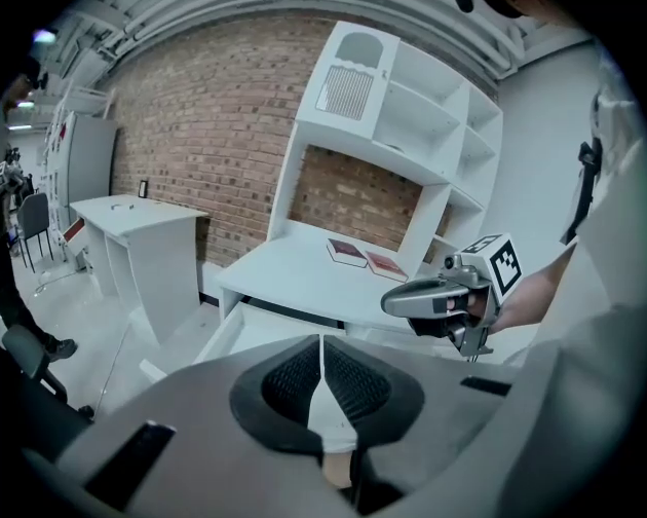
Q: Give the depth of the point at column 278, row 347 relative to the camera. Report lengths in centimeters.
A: 9 cm.
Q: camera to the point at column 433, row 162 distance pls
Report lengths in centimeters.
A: 65 cm.
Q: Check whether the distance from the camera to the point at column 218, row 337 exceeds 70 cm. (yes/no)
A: No.
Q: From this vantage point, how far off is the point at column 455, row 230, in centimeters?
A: 76 cm.
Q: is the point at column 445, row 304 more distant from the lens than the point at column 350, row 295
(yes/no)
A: No.
